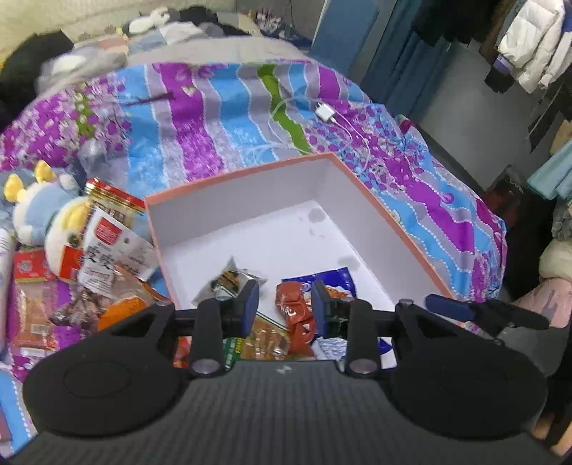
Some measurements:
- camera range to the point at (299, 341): 32.9 cm.
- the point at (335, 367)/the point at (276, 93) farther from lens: The point at (276, 93).
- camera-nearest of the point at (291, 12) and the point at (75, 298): The point at (75, 298).
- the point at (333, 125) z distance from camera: 72.3 cm.
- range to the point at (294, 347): 32.5 cm.
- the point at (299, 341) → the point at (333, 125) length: 60.0 cm.
